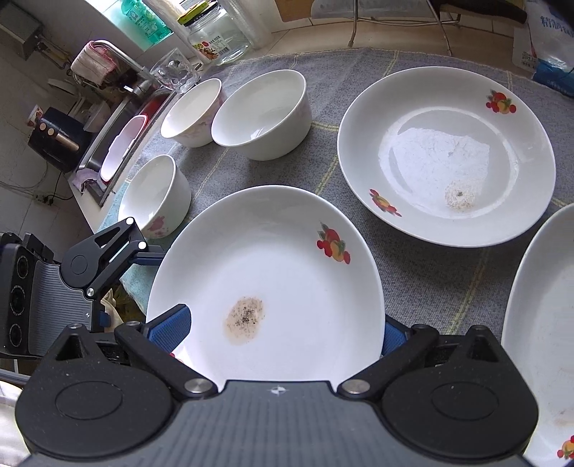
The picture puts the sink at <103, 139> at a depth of 0.897 metres.
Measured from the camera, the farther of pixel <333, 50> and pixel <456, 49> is pixel <333, 50>.
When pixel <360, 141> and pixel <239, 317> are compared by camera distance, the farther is pixel <360, 141>.
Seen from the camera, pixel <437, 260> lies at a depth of 0.163 metres.
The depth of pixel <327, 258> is 0.148 metres.
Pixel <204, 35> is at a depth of 0.392 metres.
